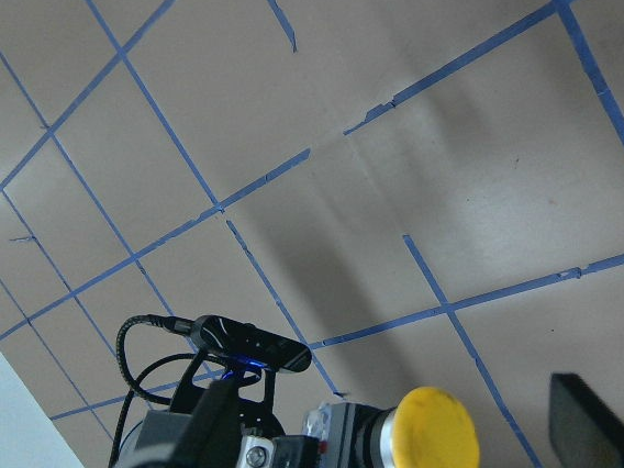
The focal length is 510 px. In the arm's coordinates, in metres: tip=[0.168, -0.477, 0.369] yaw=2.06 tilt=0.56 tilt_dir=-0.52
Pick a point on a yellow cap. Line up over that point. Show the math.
Yellow cap: at (433, 434)
Spot straight below the gripper: (555, 131)
Gap right in the image: about 0.001 m
Gap up in the image: about -0.055 m
Image right, in the arm's axes = (cos(yaw), sin(yaw)) = (cos(2.06), sin(2.06)) = (-0.470, 0.883)
Image up, in the arm's axes = (-sin(yaw), cos(yaw)) = (-0.883, -0.470)
Move = gap right * image right + gap up * image up = 0.001 * (-0.470, 0.883) + (-0.055) * (-0.883, -0.470) = (0.048, 0.027) m
New position = tip + move = (0.168, -0.477) + (0.048, 0.027) = (0.216, -0.450) m
Length of the move = sqrt(0.048^2 + 0.027^2) = 0.055 m
Lined up before the move (within 0.02 m)? 0.055 >= 0.02, so no
